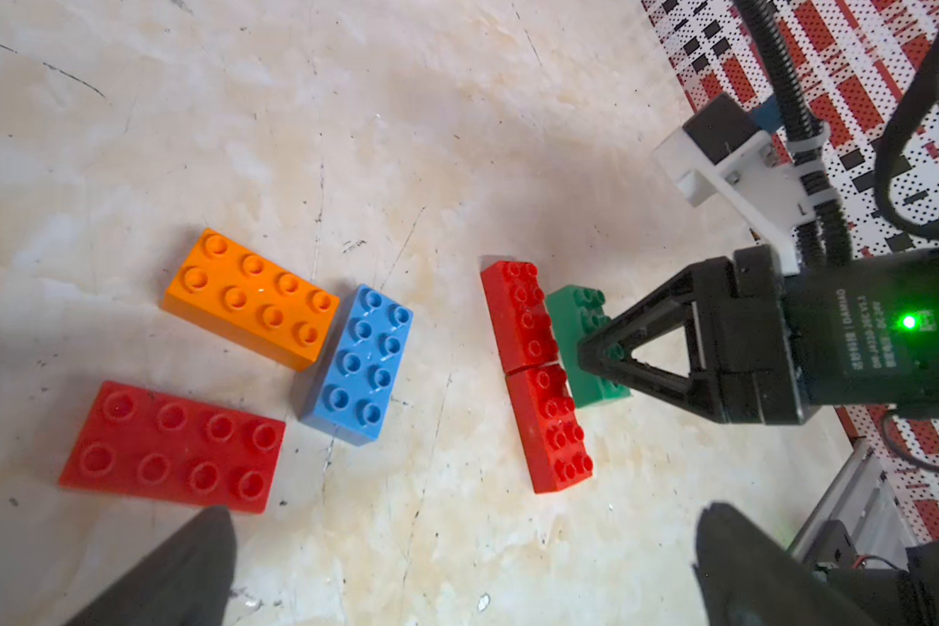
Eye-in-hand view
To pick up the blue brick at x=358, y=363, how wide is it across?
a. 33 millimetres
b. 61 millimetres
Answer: a.
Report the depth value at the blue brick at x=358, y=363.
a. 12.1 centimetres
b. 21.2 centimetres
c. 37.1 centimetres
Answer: b.
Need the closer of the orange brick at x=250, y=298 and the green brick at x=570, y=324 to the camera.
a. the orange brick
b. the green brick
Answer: a.
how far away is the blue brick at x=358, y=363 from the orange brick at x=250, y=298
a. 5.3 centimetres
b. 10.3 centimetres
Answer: a.
